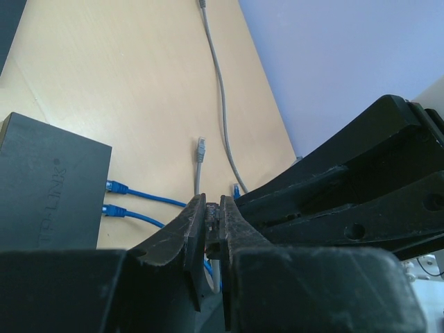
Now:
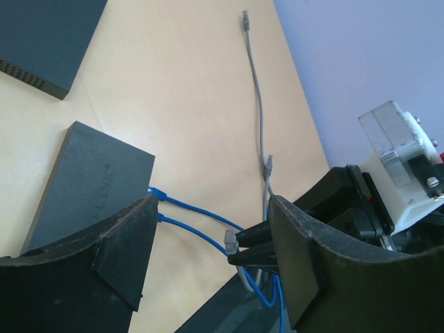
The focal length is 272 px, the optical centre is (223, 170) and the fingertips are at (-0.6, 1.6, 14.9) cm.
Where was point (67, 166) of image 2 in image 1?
[6, 165]
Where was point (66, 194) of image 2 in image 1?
[8, 196]
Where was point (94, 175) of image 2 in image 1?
[41, 173]
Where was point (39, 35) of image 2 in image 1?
out of view
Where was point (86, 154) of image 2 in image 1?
[29, 149]
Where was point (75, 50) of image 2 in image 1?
[4, 25]
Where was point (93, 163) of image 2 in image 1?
[38, 159]
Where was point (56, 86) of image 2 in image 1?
out of view
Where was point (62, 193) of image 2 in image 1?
[4, 195]
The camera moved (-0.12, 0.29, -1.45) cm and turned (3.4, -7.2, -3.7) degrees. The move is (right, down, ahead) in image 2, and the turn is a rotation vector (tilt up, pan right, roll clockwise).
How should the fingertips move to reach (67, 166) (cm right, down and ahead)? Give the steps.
In image 1: (6, 165)
Lens distortion: small
Without the rotation = (6, 165) rotated by (-3.4, 7.2, 3.7) degrees = (57, 169)
Disparity in x = 57 − 67 = -10 px
Pixels from centre = 57 − 223 = -166 px
Depth = (focal length × move right − pixels from centre × move ahead) ÷ disparity = (272 × (-0.12) − (-166) × (-1.45)) ÷ (-10) = (-32.64 − 240.7) ÷ (-10) = -273.34 ÷ (-10) = 27.3 cm
Right of the camera ≈ -15.8 cm
Down from the camera ≈ -0.4 cm
From the fingertips = (right, down, depth) − fingertips = (-15.8, -0.4, 27.3) − (-0.6, 1.6, 14.9) = (-15.2, -2.0, 12.4) cm
Is that point where the fingertips would close? no
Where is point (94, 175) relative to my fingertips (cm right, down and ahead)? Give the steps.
In image 1: (41, 173)
Lens distortion: small
Without the rotation = (41, 173) rotated by (-3.4, 7.2, 3.7) degrees = (86, 179)
Disparity in x = 86 − 94 = -8 px, too small to triangulate
Estimated depth ≈ 28.2 cm
Right of the camera ≈ -13.6 cm
Down from the camera ≈ 0.6 cm
From the fingertips = (right, down, depth) − fingertips = (-13.6, 0.6, 28.2) − (-0.6, 1.6, 14.9) = (-13.0, -1.0, 13.3) cm
Is that point where the fingertips would close? no
